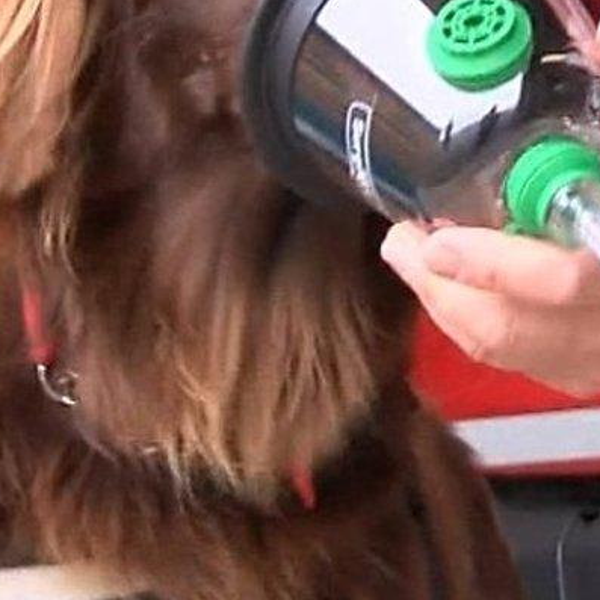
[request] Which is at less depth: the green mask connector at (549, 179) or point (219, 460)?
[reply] the green mask connector at (549, 179)
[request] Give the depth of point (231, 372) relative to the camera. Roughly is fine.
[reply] 1.6 m
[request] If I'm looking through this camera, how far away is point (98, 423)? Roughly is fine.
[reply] 1.6 m
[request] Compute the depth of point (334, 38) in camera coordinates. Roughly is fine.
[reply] 1.3 m
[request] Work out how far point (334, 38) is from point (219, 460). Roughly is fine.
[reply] 0.4 m
